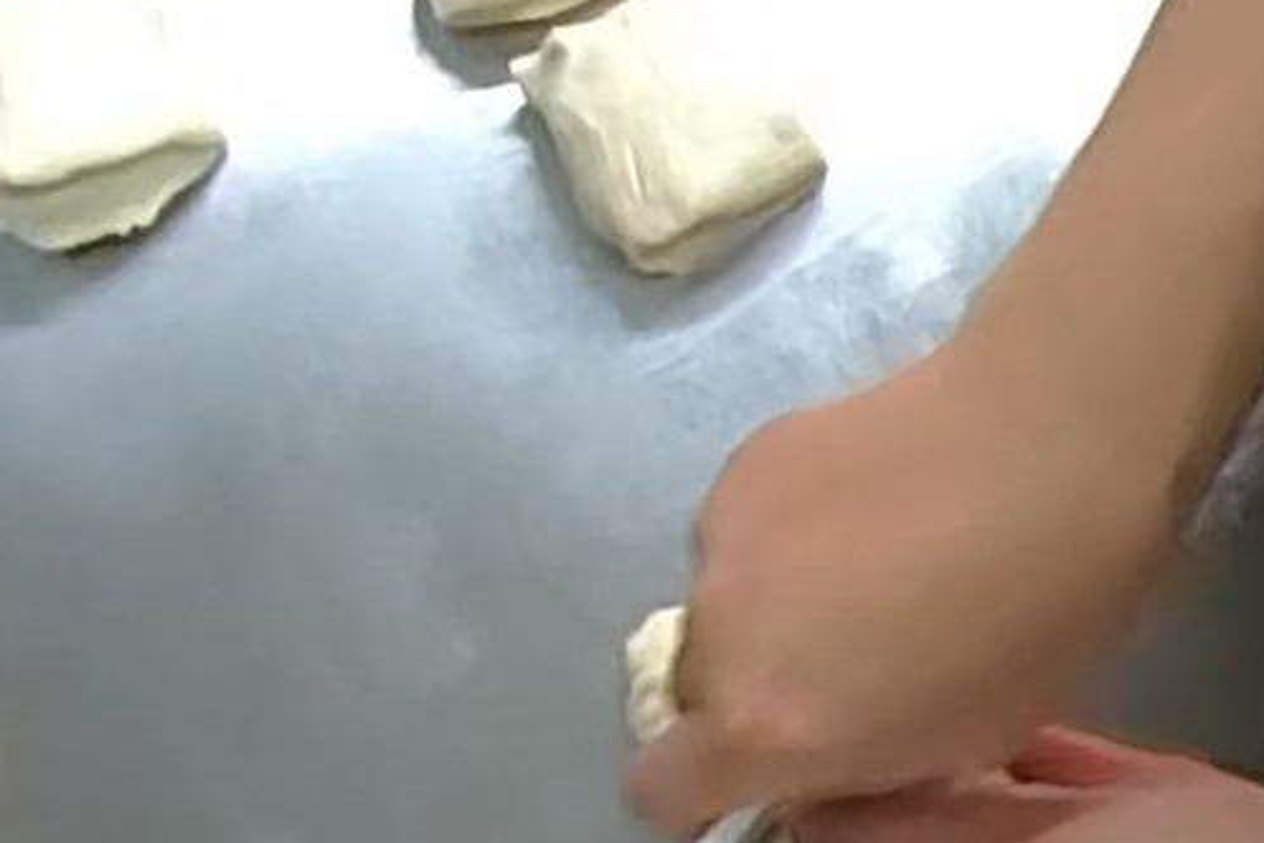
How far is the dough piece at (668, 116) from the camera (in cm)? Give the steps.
Edges: (570, 24), (733, 251)
True size: about 7.0 cm
Size in the image = sqrt((733 - 570)^2 + (251 - 24)^2) = 279 px
Focal length: about 1930 px
Distance from the camera = focal length * true size / size in the image = 1930 * 7.0 / 279 = 48.4 cm
